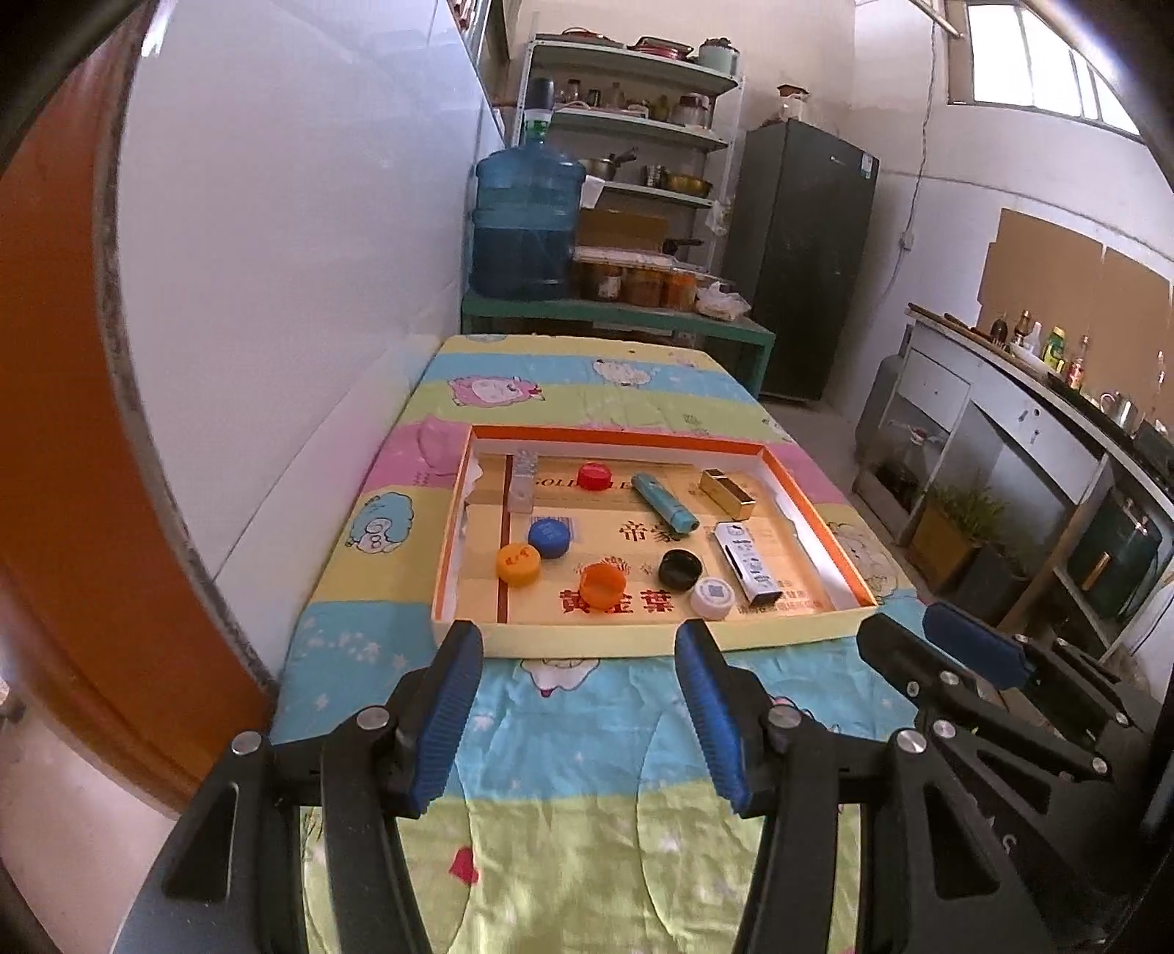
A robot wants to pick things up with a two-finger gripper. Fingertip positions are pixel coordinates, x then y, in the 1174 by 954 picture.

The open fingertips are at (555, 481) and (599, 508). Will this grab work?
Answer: No

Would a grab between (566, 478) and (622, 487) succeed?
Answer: Yes

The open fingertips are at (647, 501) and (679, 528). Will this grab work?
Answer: No

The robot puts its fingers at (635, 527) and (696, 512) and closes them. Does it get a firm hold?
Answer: Yes

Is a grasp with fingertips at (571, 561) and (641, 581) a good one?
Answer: No

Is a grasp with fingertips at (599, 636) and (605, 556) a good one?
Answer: Yes

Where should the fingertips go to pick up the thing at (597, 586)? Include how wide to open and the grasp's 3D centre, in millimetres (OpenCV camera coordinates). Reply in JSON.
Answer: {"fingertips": [[563, 585], [638, 601]], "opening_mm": 52, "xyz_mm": [13, 54, 300]}

